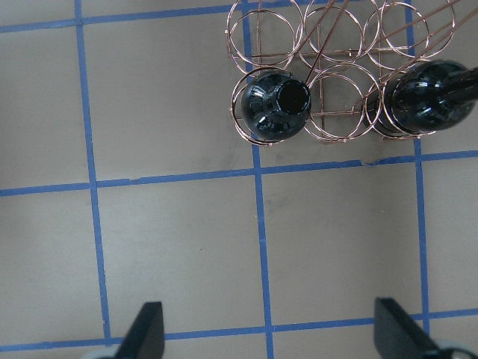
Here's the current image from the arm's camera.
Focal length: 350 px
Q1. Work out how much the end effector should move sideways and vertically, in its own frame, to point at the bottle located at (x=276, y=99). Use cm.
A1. Right 1.5 cm, up 10.6 cm.

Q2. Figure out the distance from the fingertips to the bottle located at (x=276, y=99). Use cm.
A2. ~15.3 cm.

